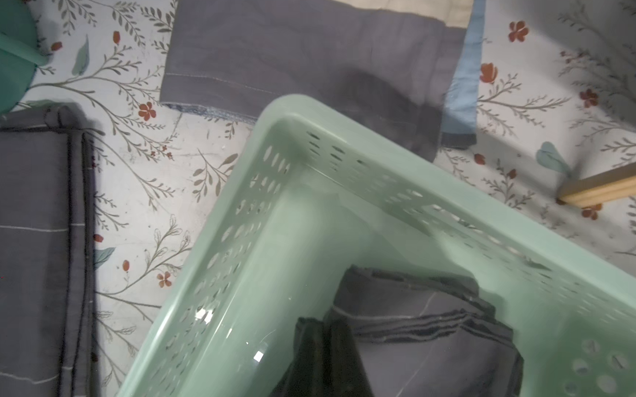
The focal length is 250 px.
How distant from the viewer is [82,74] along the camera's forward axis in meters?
0.207

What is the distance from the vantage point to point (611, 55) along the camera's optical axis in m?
0.189

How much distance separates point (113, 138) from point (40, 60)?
82 mm

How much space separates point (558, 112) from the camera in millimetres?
190

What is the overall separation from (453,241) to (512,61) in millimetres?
144

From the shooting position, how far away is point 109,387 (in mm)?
199

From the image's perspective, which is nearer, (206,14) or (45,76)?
(206,14)

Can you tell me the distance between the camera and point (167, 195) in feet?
0.663

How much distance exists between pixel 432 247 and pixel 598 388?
125 mm

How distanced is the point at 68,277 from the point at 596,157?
0.416 meters

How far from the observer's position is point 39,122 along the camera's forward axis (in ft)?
0.627

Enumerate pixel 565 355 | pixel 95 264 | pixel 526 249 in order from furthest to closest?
pixel 95 264 → pixel 565 355 → pixel 526 249

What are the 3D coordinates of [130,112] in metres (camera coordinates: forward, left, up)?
(0.205, 0.154, 0.067)

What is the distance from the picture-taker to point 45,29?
20.9 centimetres

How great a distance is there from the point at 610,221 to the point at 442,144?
14.2 cm

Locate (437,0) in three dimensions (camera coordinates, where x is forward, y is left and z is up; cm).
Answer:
(17.4, -8.6, 13.4)

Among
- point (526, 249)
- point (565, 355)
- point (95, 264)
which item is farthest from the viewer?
point (95, 264)

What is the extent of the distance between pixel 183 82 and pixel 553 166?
0.289 metres

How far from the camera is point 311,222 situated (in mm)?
191

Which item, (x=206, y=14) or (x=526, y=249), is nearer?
(x=526, y=249)

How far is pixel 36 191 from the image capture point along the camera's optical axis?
0.182 m

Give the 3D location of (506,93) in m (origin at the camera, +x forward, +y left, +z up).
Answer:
(0.192, -0.151, 0.078)
